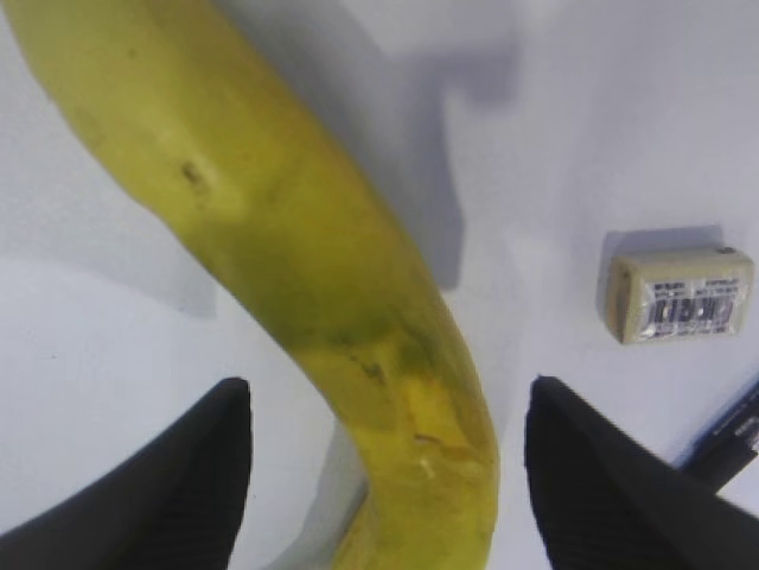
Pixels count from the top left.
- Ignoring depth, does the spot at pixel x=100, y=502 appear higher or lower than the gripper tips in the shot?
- lower
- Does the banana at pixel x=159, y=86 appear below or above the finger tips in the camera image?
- above
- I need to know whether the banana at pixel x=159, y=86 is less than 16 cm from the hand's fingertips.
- yes
